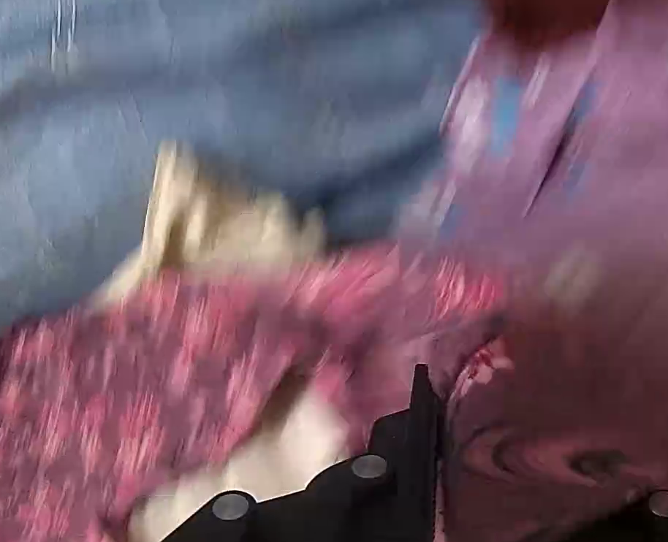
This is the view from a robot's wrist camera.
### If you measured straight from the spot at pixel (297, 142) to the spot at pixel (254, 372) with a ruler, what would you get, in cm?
Best guess: 17.4 cm.

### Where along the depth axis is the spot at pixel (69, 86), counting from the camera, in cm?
Maybe 31.2 cm.

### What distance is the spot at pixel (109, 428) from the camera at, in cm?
About 26.9 cm.

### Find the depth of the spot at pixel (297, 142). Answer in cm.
Close to 32.7 cm.

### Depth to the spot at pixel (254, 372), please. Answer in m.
It's 0.239 m away.

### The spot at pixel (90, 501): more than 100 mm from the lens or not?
yep

